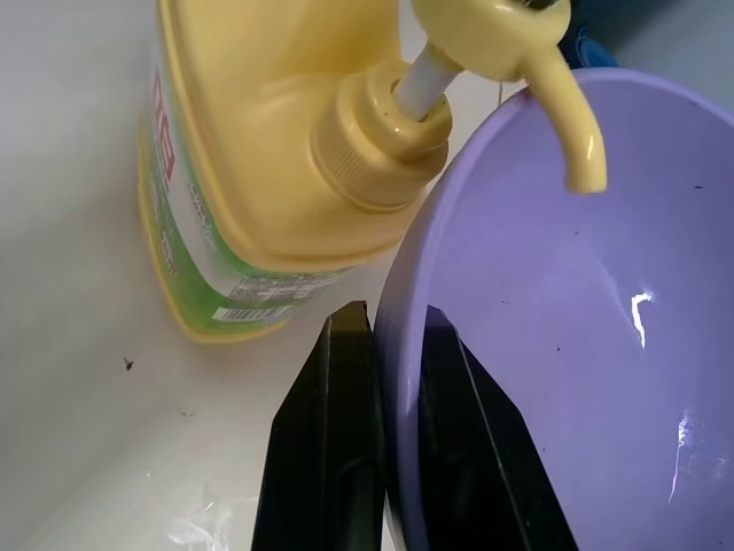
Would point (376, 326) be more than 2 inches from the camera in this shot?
Yes.

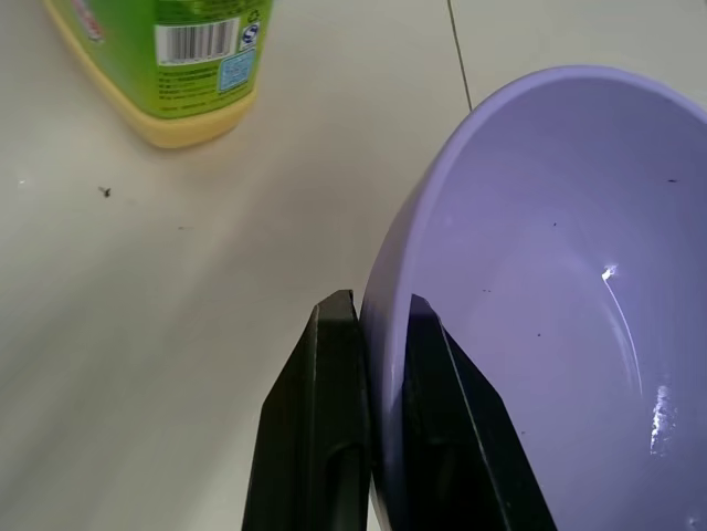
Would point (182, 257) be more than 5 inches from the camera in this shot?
Yes.

